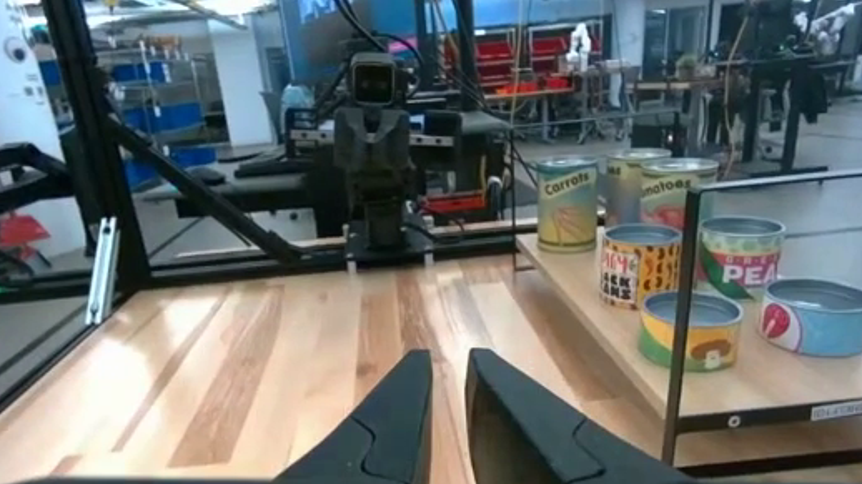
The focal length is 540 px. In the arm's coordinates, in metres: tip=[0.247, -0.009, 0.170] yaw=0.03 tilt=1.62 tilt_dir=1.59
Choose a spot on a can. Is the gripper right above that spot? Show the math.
Can: pixel (641, 245)
Spot straight below the gripper: below the image
Offset right in the image ≈ 0.182 m
Offset up in the image ≈ 0.324 m
Image right, in the arm's axes = (cos(yaw), sin(yaw)) = (cos(0.03), sin(0.03)) = (1.000, 0.030)
Image up, in the arm's axes = (-sin(yaw), cos(yaw)) = (-0.030, 1.000)
Move = offset right × image right + offset up × image up = 0.182 × (1.000, 0.030) + 0.324 × (-0.030, 1.000) = (0.172, 0.329) m
New position = tip + move = (0.247, -0.009) + (0.172, 0.329) = (0.419, 0.320) m
Length of the move = √(0.172² + 0.329²) = 0.371 m
Lined up (within 0.02 m)? 0.371 ≥ 0.02, so no
